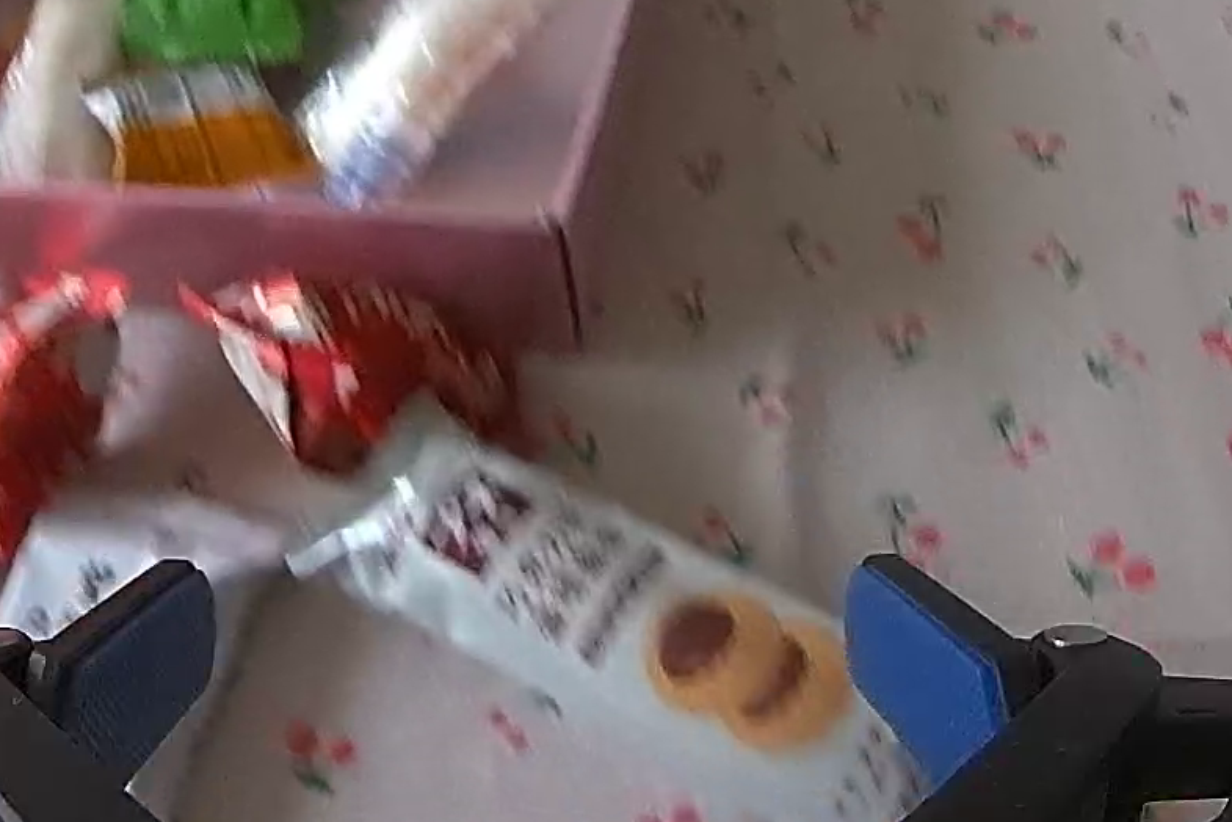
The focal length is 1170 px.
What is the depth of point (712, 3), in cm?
31.8
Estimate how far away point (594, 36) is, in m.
0.316
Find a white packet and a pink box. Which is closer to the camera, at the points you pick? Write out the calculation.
White packet: at (543, 581), depth: about 19.4 cm
Pink box: at (491, 234), depth: about 22.3 cm
Comparison: 19.4 < 22.3
Closer: white packet
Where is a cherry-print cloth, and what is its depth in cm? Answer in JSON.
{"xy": [1065, 240], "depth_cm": 25.1}
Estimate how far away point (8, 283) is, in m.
0.286
